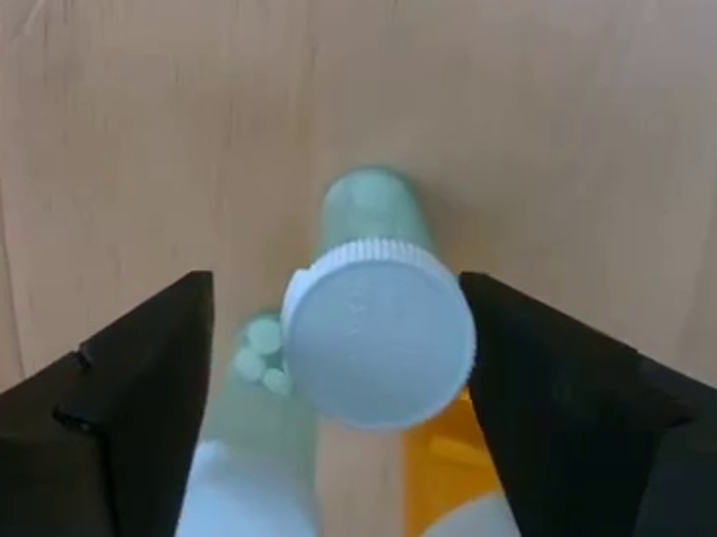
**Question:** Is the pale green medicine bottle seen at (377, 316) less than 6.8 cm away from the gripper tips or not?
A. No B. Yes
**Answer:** B

